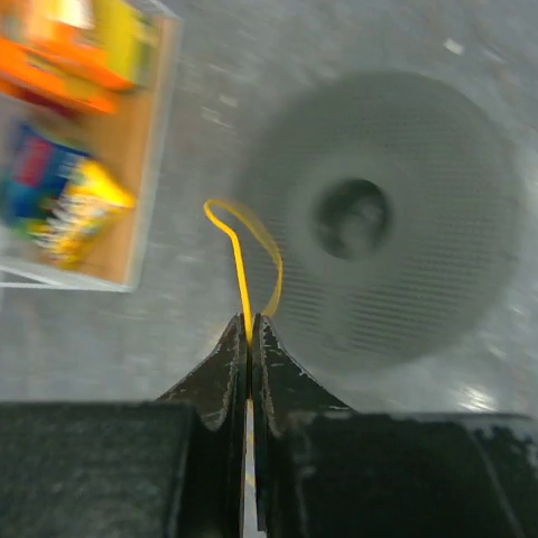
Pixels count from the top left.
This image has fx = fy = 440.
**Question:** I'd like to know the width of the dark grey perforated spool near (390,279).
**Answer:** approx. 15.2 centimeters

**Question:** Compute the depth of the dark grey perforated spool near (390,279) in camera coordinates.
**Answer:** approx. 27.6 centimeters

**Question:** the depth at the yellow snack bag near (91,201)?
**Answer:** approx. 46.5 centimeters

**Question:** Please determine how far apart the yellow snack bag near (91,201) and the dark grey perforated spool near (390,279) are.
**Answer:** approx. 33.1 centimeters

